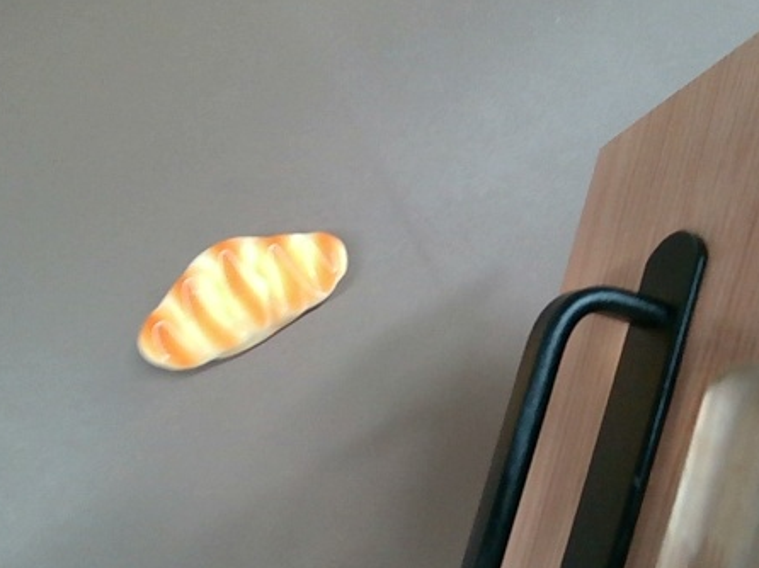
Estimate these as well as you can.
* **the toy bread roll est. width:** 6.2 centimetres
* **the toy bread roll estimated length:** 13.3 centimetres
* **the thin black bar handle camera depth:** 16.8 centimetres
